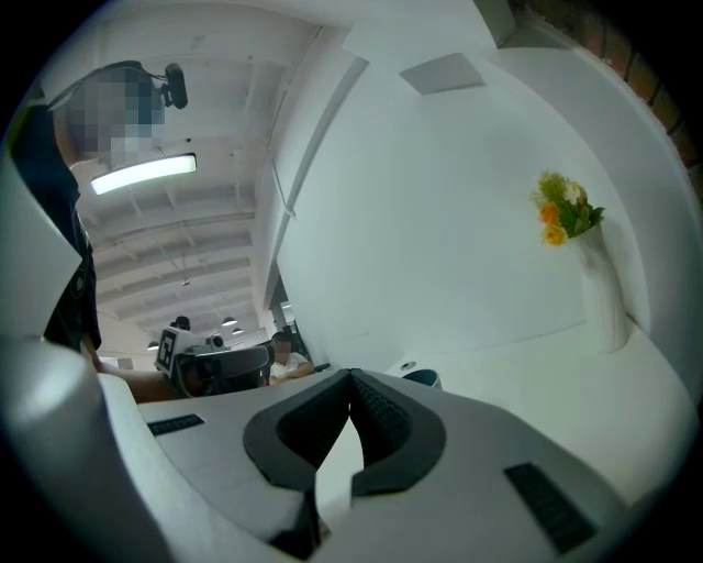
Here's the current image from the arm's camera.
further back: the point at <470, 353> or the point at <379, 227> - the point at <379, 227>
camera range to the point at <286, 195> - 1314 millimeters
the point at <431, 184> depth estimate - 485 millimeters
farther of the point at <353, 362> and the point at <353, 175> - the point at <353, 362>
